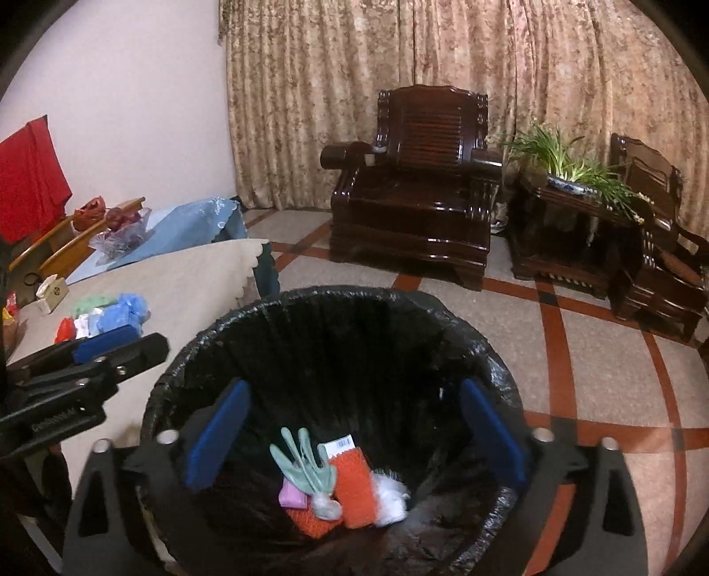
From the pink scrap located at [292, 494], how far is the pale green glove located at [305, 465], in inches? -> 2.1
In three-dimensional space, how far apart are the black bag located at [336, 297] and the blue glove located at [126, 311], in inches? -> 12.8
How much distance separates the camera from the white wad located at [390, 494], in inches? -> 12.4
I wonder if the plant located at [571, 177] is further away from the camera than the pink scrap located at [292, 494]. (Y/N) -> Y
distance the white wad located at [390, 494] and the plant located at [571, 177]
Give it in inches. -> 58.7
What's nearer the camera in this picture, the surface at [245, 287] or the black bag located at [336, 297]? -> black bag located at [336, 297]
